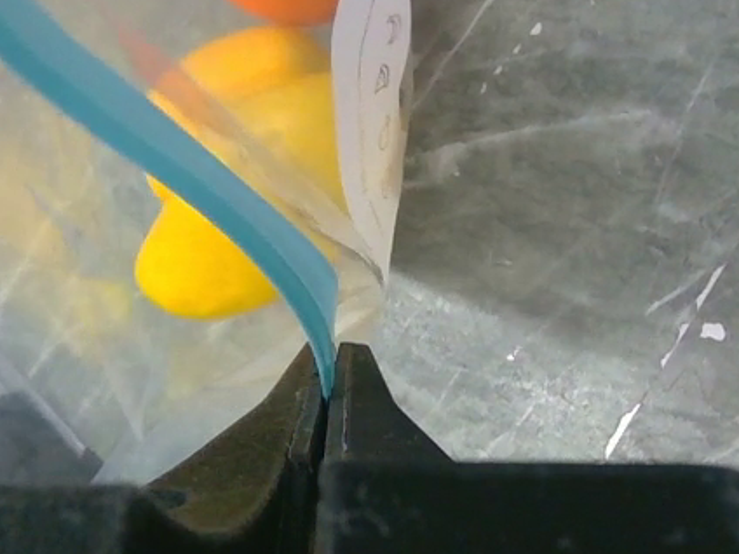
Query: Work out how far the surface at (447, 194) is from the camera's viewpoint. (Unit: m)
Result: 0.312 meters from the camera.
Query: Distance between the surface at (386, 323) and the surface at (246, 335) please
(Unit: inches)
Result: Close to 3.3 inches.
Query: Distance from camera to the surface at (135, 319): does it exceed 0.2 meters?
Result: yes
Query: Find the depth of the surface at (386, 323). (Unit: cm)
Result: 33.4 centimeters.
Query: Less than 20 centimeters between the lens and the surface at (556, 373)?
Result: no
